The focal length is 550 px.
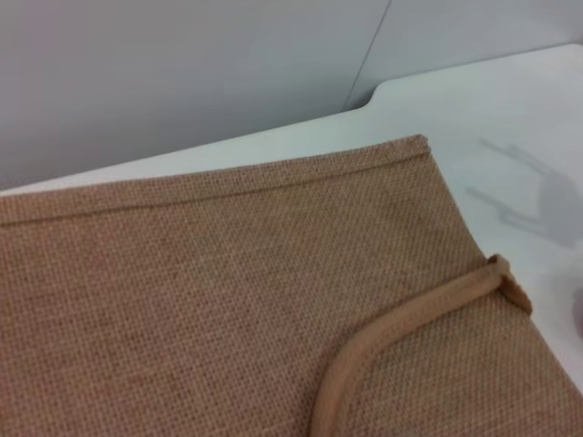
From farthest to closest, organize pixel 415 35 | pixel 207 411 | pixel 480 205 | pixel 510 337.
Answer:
pixel 415 35 → pixel 480 205 → pixel 510 337 → pixel 207 411

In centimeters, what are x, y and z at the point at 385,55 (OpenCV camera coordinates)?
(7.4, -12.4, 41.5)

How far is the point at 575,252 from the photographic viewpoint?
1.039ft

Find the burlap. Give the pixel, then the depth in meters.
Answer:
[227, 290], 0.204 meters

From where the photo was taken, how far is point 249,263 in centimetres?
21.3

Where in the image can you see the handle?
(402, 323)

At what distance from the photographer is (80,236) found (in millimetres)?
194

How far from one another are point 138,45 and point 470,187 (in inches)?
8.13

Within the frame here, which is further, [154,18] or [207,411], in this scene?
[154,18]

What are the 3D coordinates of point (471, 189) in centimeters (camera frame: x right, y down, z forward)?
(11.2, -1.9, 33.6)

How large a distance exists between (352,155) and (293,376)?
11.1 centimetres

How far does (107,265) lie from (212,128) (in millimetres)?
180

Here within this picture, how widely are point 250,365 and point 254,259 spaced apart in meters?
0.042

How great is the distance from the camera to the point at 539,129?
43.0cm

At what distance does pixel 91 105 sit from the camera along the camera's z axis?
0.939ft

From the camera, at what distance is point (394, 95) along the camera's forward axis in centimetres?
40.7

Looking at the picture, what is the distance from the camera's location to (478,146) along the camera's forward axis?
0.384 m

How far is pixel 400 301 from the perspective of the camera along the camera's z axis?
0.227 meters

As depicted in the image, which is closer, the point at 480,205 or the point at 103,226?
the point at 103,226
